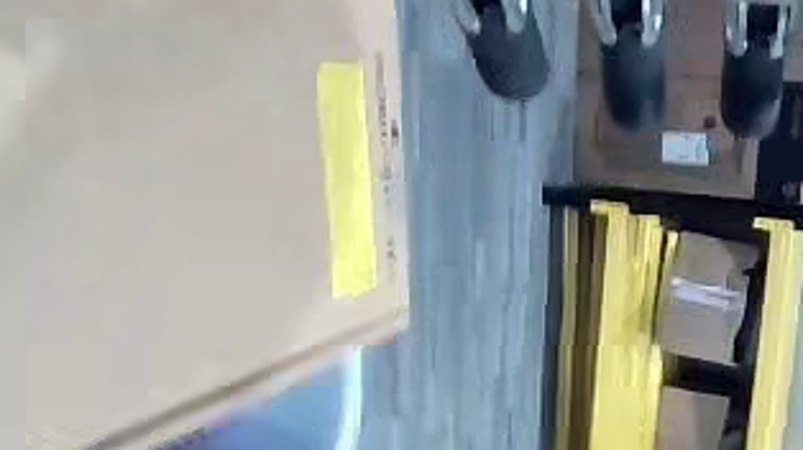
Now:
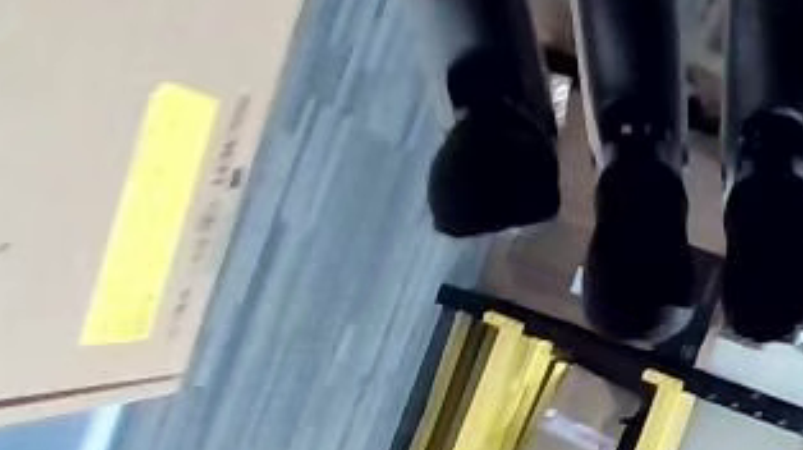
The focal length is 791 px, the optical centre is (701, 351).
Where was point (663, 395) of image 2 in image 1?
[777, 238]
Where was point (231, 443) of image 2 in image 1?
[417, 371]
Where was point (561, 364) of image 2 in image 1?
[673, 234]
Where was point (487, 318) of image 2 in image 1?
[593, 207]
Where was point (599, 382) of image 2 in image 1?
[713, 242]
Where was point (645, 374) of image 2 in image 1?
[756, 223]
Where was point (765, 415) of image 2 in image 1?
out of view
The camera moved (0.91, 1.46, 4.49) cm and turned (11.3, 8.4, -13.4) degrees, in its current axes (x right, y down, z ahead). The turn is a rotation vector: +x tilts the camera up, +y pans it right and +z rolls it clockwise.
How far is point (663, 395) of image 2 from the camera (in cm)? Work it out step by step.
In image 1: (777, 238)
Lens distortion: small
Corrected for the turn = (777, 238) rotated by (-11.3, -8.4, 13.4) degrees = (667, 401)
Shift in y = 401 - 395 = 6 px, too small to triangulate
Estimated depth: about 149.2 cm
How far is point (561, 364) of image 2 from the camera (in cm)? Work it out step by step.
In image 1: (673, 234)
Lens distortion: small
Corrected for the turn = (673, 234) rotated by (-11.3, -8.4, 13.4) degrees = (567, 372)
Shift in y = 372 - 364 = 8 px, too small to triangulate
Estimated depth: about 150.7 cm
